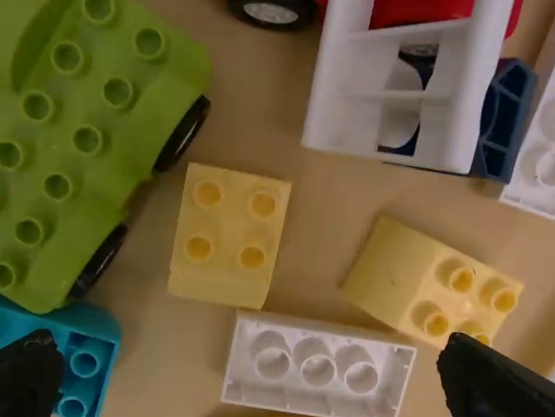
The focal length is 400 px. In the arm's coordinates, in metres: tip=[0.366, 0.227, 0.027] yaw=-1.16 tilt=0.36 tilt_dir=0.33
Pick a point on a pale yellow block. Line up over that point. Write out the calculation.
Pale yellow block: at (230, 235)
Spot straight below the gripper: (245, 305)
Offset right in the picture ≈ -0.004 m
Offset up in the picture ≈ 0.025 m
Picture right, in the arm's axes = (cos(yaw), sin(yaw)) = (cos(-1.16), sin(-1.16)) = (0.399, -0.917)
Picture up, in the arm's axes = (-sin(yaw), cos(yaw)) = (0.917, 0.399)
Move = offset right × picture right + offset up × picture up = -0.004 × (0.399, -0.917) + 0.025 × (0.917, 0.399) = (0.021, 0.014) m
Target = tip + move = (0.366, 0.227) + (0.021, 0.014) = (0.387, 0.241) m
Length of the move = √(0.021² + 0.014²) = 0.025 m
Lined up before the move (within 0.02 m)? 0.025 ≥ 0.02, so no
